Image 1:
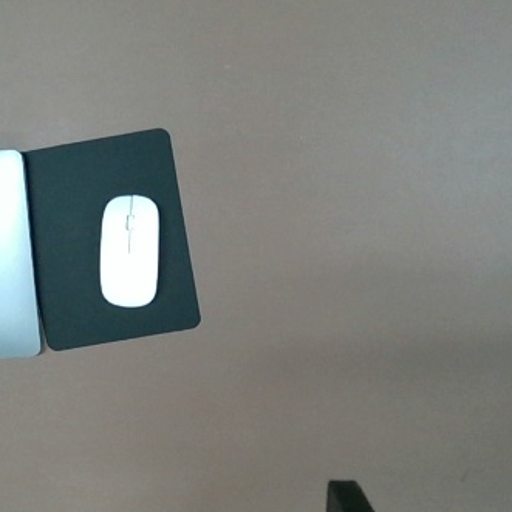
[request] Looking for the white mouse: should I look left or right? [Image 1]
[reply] left
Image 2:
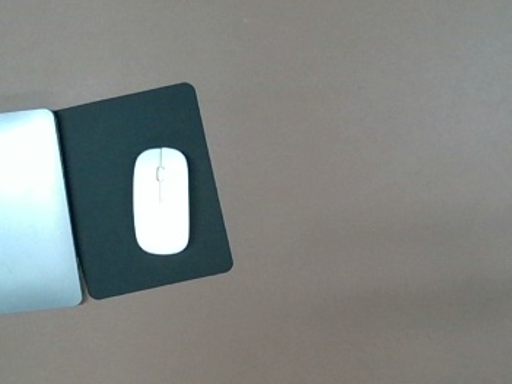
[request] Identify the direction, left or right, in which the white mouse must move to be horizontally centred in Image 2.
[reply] right
